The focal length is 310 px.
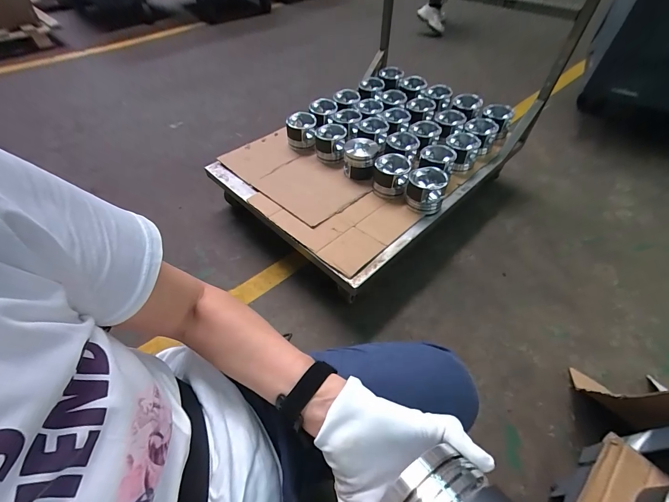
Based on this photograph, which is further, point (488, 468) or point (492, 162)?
point (492, 162)

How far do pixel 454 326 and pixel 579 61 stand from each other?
1999 millimetres

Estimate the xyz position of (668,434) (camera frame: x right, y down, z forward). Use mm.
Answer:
(481, 263, 452)

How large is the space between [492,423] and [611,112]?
1523 millimetres

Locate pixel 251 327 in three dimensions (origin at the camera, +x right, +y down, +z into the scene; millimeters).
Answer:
(-92, 85, 341)

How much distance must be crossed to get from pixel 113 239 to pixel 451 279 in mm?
954

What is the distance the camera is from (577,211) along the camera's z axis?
3.850ft

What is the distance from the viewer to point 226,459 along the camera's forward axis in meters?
0.292

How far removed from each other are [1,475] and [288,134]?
1.128 meters

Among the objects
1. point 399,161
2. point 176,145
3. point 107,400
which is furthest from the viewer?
point 176,145

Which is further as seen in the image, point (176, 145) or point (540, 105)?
point (176, 145)

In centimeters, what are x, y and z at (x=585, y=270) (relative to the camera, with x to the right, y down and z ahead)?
(83.1, 6.3, 104.1)

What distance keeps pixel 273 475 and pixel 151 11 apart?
268.4 cm

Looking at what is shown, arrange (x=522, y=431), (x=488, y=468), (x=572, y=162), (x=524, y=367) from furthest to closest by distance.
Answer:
(x=572, y=162) → (x=524, y=367) → (x=522, y=431) → (x=488, y=468)

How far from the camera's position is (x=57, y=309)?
0.182 m

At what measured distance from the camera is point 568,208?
118.6cm

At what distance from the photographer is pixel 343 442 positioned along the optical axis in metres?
0.285

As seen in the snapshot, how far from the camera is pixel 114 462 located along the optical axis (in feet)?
0.601

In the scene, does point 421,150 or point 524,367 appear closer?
point 524,367

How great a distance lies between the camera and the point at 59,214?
7.80 inches

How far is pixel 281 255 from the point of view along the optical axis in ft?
3.477

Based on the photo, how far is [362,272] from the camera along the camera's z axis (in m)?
0.807

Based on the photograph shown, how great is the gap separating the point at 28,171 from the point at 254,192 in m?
0.822
